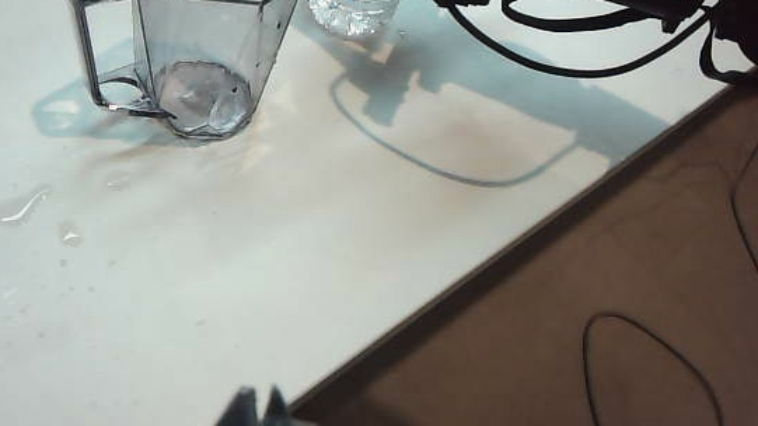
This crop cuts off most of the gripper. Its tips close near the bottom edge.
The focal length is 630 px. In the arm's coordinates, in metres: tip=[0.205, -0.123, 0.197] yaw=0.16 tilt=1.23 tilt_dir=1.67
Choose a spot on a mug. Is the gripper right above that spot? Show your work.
Mug: at (206, 3)
Going straight down, the gripper lands: below the picture
Error right in the picture: about -0.030 m
Error up in the picture: about 0.200 m
Picture right, in the arm's axes = (cos(yaw), sin(yaw)) = (cos(0.16), sin(0.16)) = (0.987, 0.159)
Picture up, in the arm's axes = (-sin(yaw), cos(yaw)) = (-0.159, 0.987)
Move = error right * picture right + error up * picture up = -0.030 * (0.987, 0.159) + 0.200 * (-0.159, 0.987) = (-0.061, 0.193) m
Target = tip + move = (0.205, -0.123) + (-0.061, 0.193) = (0.144, 0.070) m
Length of the move = sqrt((-0.061)^2 + 0.193^2) = 0.202 m
Lined up (within 0.02 m)? 0.202 >= 0.02, so no
